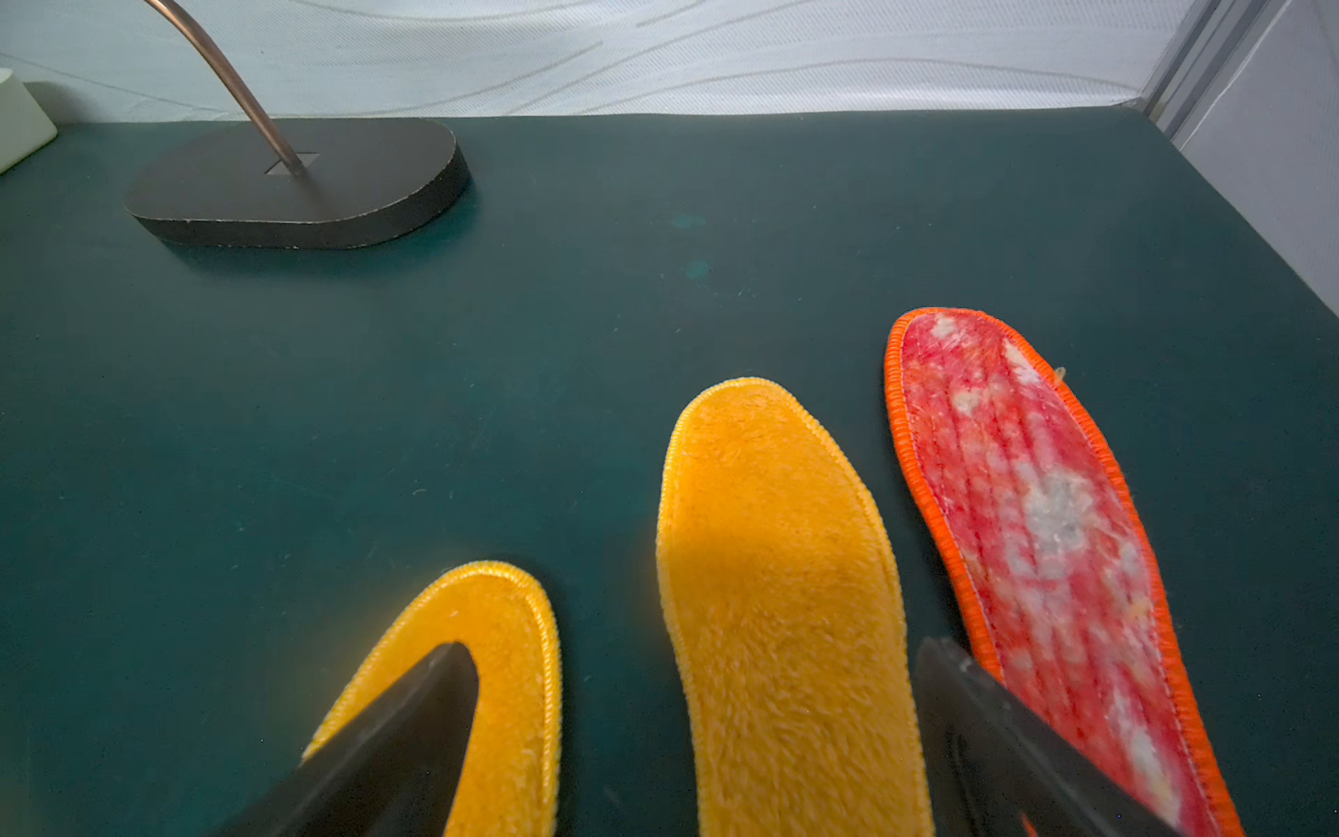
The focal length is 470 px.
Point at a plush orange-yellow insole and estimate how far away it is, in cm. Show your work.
Pixel: (775, 581)
Edges: (667, 630), (902, 598)
Size in pixels = √((902 - 667)² + (630 - 598)²) = 237 px
True size ≈ 7.9 cm
Depth = focal length · true size / size in pixels = 470 · 7.9 / 237 = 15.7 cm
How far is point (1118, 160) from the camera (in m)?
0.323
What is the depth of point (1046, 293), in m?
0.248
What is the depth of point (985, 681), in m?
0.081
